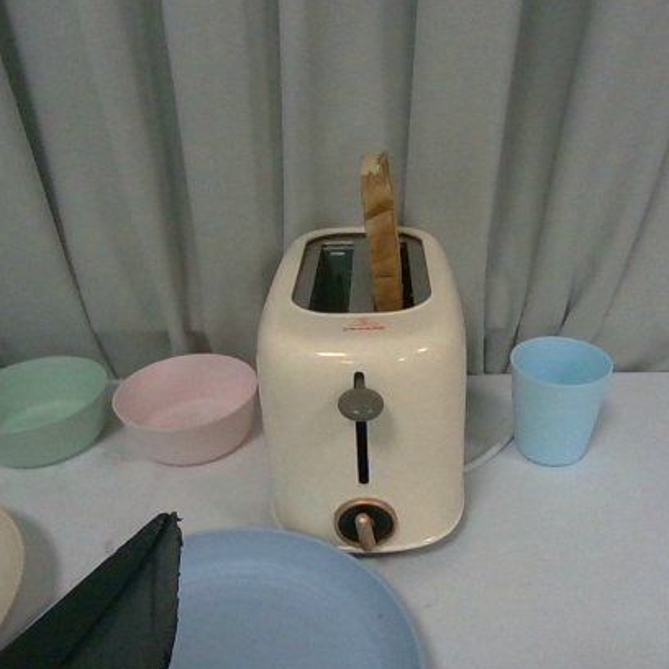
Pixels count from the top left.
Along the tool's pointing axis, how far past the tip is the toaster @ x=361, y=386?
around 23.4 centimeters
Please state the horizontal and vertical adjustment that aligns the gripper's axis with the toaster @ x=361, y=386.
left by 1.2 centimeters, down by 12.0 centimeters
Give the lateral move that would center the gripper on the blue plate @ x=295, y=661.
left by 4.9 centimeters
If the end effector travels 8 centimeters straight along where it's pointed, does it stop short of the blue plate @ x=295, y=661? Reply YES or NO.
YES
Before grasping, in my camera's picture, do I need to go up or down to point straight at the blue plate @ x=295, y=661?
down
